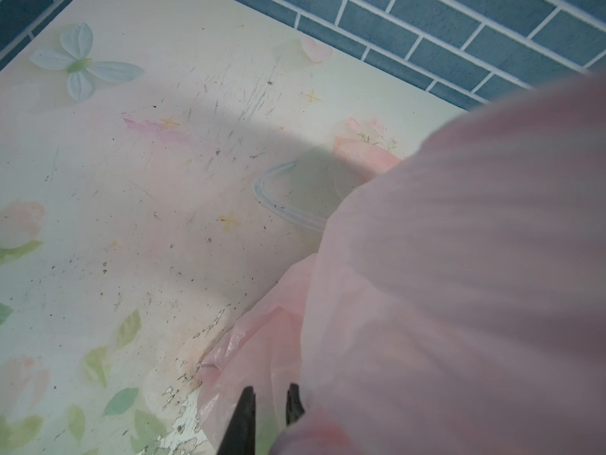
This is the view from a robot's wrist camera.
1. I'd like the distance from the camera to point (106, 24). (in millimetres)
319
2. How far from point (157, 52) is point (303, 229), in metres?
0.29
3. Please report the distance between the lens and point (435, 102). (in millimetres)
468
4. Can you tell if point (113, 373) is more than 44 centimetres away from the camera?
Nope
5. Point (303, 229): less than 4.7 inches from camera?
Nope
